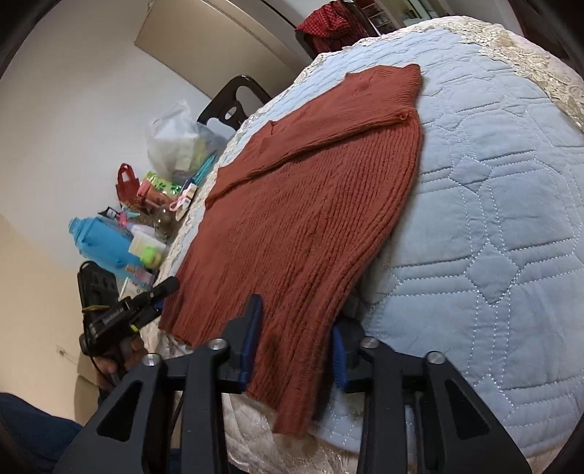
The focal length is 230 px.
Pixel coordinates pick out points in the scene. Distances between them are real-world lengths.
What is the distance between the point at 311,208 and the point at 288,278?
1.96 inches

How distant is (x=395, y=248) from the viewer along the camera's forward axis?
0.340ft

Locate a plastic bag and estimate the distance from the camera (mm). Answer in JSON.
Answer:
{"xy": [179, 146], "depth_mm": 820}

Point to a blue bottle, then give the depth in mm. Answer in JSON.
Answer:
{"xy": [102, 241], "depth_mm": 534}

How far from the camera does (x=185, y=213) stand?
61.7 cm

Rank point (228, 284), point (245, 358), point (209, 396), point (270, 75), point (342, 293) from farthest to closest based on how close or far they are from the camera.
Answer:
point (270, 75) → point (228, 284) → point (342, 293) → point (245, 358) → point (209, 396)

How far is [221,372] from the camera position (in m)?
0.07

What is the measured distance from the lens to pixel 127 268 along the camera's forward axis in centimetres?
50.4

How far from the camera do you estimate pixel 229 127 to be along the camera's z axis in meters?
0.98

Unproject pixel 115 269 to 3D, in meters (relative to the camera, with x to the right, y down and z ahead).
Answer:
(-0.558, 0.075, 0.561)

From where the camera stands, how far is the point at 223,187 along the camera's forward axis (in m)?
0.33

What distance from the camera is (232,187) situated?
0.32 metres

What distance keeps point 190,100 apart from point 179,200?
836 mm

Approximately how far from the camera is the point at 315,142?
18.3 cm

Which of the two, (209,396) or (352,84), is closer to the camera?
(209,396)

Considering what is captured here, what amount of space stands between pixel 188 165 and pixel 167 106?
495 mm

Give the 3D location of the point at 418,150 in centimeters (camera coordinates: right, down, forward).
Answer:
(8.0, -5.9, 11.4)

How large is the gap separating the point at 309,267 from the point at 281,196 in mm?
90

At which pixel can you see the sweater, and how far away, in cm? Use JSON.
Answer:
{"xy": [310, 204], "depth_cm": 15.2}

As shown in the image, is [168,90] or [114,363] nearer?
[114,363]
